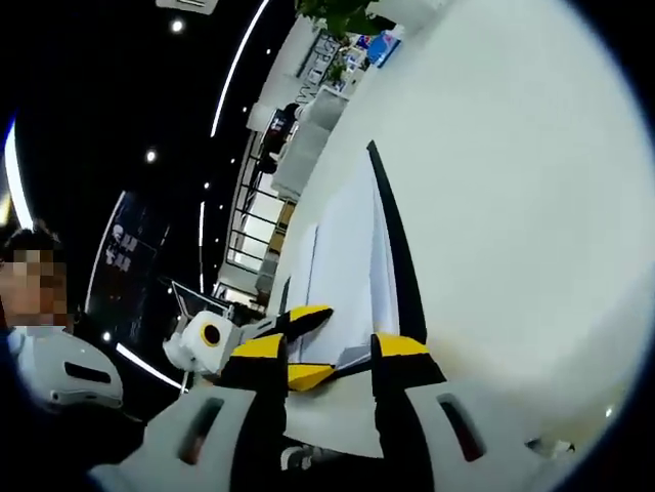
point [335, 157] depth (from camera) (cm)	62.7
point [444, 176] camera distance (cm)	13.1
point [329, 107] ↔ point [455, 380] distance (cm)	197.9
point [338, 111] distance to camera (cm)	163.4
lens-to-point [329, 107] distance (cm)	161.1
